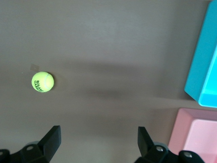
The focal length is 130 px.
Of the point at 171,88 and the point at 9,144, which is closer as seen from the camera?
the point at 171,88

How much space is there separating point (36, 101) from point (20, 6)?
0.32 m

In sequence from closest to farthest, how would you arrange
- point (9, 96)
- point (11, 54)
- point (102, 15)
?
point (102, 15), point (11, 54), point (9, 96)

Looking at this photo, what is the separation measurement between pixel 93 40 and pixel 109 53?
6.9cm

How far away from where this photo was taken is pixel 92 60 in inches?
17.96

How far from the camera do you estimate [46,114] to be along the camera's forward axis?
1.679 feet

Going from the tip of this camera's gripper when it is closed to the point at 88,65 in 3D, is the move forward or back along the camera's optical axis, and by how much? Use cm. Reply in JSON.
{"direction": "forward", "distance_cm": 29.7}

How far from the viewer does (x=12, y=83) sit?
0.48m

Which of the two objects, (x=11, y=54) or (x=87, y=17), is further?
(x=11, y=54)

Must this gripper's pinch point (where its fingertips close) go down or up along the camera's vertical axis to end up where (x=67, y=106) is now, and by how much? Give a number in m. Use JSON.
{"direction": "down", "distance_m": 0.034}

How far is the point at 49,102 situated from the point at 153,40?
442 millimetres

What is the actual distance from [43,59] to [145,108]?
416 mm

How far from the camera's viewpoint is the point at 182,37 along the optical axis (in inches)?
17.22

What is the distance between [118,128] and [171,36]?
39.2 centimetres

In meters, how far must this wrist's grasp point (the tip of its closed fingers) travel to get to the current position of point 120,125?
0.39

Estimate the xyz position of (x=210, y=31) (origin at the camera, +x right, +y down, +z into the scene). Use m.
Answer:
(0.303, -0.150, 0.389)

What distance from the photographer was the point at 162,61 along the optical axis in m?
0.46

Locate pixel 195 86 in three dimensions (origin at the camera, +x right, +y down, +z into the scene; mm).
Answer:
(280, 15, 424)

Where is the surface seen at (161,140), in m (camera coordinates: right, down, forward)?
(0.221, 0.245, 0.548)

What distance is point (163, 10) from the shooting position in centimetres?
41.5

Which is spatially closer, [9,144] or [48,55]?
[48,55]

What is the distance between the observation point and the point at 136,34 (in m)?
0.43

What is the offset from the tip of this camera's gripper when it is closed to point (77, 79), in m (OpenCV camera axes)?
(-0.106, -0.068, 0.311)

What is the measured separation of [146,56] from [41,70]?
0.38 m

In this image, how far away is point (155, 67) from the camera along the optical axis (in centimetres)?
46.3

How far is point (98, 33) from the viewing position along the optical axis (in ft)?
1.42

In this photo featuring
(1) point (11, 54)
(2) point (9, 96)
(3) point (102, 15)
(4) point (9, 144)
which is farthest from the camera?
(4) point (9, 144)
